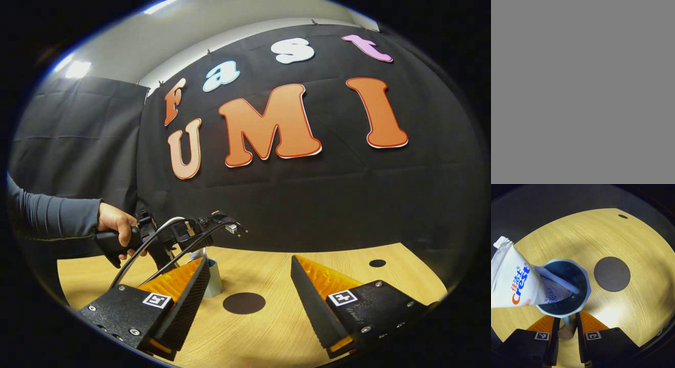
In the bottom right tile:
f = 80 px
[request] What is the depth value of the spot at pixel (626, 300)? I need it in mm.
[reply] About 204 mm
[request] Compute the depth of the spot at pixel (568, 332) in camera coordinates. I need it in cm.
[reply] About 7.7 cm
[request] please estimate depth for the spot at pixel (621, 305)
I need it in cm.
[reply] About 20.1 cm
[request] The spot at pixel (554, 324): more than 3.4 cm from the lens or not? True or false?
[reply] True
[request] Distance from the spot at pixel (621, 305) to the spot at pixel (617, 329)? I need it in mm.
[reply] About 155 mm
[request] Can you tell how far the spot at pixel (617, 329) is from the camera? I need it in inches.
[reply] About 2.6 in
